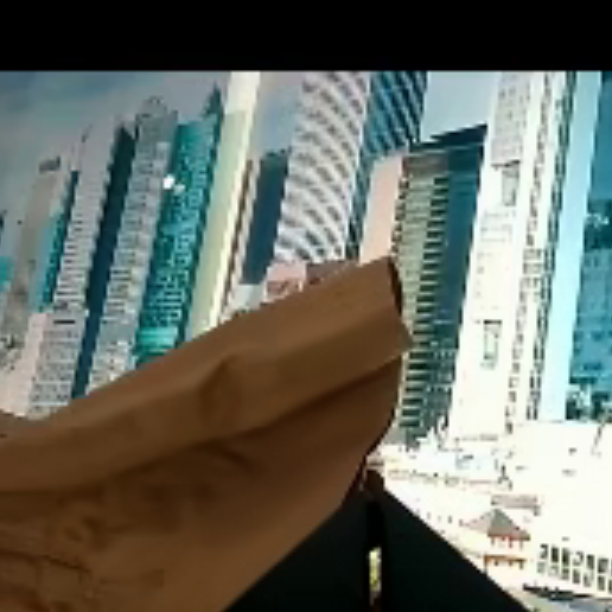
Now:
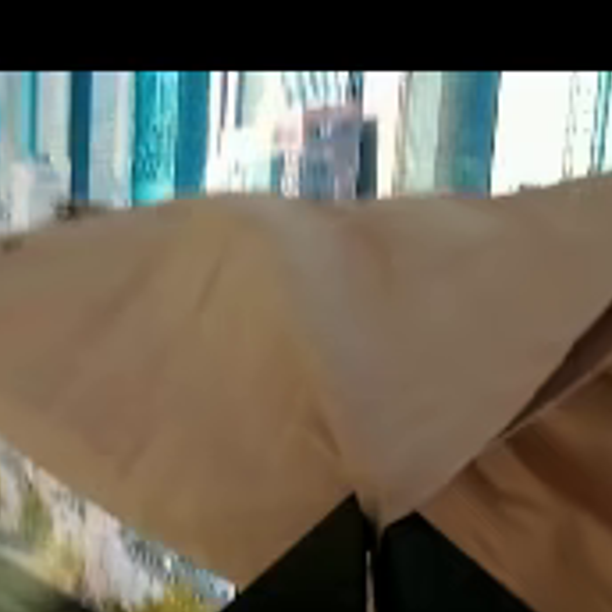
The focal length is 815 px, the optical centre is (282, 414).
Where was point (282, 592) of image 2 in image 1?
on the gripper
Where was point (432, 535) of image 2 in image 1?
on the gripper
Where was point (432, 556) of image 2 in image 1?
on the gripper
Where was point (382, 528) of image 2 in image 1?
on the gripper
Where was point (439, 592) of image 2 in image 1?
on the gripper
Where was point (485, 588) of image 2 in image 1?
on the gripper
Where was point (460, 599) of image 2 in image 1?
on the gripper
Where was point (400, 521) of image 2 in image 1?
on the gripper
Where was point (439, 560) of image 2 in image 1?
on the gripper
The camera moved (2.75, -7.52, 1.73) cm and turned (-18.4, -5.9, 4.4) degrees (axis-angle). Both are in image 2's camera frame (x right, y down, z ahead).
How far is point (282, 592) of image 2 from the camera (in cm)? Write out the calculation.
Match in image 1: it moves with the camera, so can't triangulate
Depth ≈ 11.7 cm
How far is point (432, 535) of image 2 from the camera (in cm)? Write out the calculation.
Match in image 1: it moves with the camera, so can't triangulate
Depth ≈ 14.0 cm
